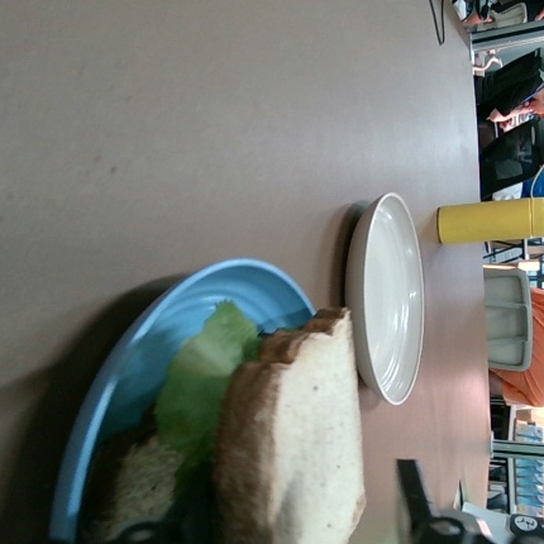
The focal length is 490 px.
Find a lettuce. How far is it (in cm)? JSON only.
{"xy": [205, 378], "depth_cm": 16.9}
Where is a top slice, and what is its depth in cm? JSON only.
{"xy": [289, 476], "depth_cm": 14.4}
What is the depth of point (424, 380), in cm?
70.2
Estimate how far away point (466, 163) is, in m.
1.20
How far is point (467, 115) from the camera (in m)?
1.25
